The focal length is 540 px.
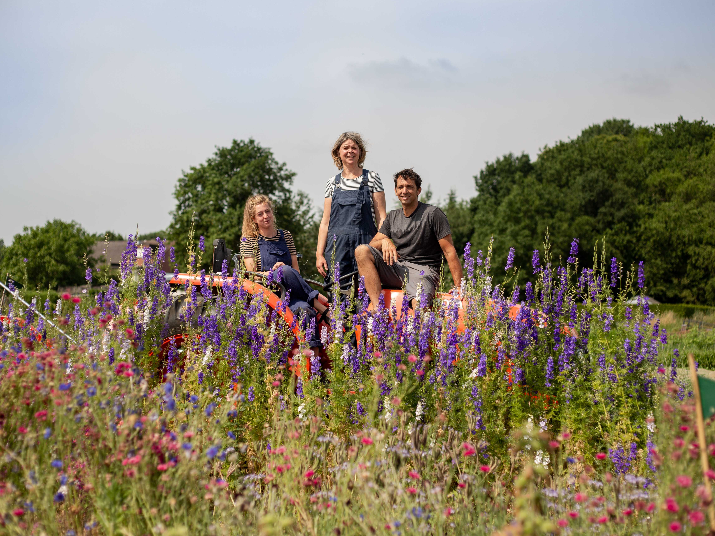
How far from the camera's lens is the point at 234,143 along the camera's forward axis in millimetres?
28727

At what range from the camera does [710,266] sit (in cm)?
2947

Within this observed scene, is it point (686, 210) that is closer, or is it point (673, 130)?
point (686, 210)

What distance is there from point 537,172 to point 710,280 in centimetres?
1409

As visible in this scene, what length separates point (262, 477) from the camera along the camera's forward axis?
2.39 metres

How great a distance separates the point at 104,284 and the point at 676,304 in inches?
1012

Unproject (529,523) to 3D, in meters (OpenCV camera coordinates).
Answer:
(0.36, 0.53, 1.13)

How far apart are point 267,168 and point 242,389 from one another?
85.3ft

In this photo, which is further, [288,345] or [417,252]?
[417,252]

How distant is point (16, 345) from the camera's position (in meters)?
3.20

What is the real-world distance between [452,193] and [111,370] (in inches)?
1628

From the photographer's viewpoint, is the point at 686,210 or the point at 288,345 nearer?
the point at 288,345

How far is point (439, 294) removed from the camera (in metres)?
4.24

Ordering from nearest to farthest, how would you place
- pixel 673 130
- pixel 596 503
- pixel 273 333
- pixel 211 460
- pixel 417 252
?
pixel 596 503 < pixel 211 460 < pixel 273 333 < pixel 417 252 < pixel 673 130

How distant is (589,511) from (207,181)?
27.8m

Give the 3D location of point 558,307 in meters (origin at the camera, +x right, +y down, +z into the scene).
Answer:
(1.36, 0.26, 3.66)

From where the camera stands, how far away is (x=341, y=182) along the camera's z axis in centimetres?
532

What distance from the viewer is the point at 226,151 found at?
28442mm

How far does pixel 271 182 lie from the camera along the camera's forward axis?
2829cm

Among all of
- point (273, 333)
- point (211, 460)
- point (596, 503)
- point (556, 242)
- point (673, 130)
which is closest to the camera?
point (596, 503)

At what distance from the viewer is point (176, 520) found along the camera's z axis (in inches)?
68.9

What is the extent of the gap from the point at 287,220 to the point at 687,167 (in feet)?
90.5

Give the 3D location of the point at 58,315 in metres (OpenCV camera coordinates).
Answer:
(-2.32, 0.37, 4.17)
